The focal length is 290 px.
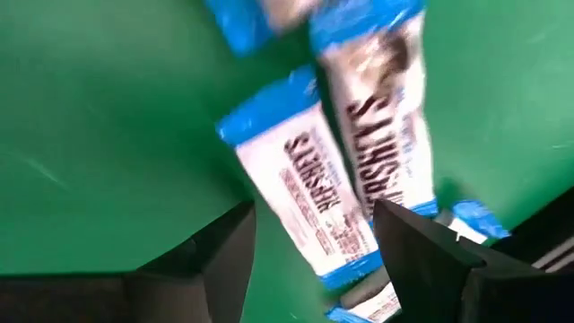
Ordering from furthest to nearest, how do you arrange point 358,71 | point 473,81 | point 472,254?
1. point 473,81
2. point 358,71
3. point 472,254

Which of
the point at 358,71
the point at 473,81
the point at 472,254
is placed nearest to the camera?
the point at 472,254

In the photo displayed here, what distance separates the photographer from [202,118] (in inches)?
3.76

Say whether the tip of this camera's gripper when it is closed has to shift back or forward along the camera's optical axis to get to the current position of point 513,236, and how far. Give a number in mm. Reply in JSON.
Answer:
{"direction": "forward", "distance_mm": 44}

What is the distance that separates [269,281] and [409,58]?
0.112 meters

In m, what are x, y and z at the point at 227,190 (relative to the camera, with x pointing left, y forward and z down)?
(0.025, 0.111, 0.011)

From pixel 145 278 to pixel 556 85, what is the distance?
15.5cm

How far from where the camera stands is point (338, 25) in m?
0.082

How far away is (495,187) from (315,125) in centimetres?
10.1

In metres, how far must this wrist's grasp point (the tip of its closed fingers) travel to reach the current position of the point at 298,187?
0.014

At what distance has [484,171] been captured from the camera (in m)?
0.131

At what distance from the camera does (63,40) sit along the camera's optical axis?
7.8cm

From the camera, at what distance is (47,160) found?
0.092m

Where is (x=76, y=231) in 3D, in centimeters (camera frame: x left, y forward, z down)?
(8.0, 10.7, 2.6)

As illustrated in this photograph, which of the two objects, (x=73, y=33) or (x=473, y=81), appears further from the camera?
(x=473, y=81)

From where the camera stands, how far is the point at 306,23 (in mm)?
88

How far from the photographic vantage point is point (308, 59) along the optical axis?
0.093 m

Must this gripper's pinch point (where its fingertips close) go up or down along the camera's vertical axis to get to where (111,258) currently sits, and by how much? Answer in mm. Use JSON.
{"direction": "down", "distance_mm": 20}

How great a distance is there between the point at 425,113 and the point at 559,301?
0.264 ft

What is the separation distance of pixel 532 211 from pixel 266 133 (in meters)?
0.149

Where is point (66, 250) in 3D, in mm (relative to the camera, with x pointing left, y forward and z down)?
(87, 110, 34)

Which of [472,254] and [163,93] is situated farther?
[163,93]

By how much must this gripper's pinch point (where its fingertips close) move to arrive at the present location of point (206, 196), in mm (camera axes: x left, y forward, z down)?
(43, 1, -6)

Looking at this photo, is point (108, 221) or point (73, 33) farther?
point (108, 221)

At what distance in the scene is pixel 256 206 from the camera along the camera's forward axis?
11.7 centimetres

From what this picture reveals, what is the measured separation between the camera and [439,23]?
95 millimetres

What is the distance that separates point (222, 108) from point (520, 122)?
122 millimetres
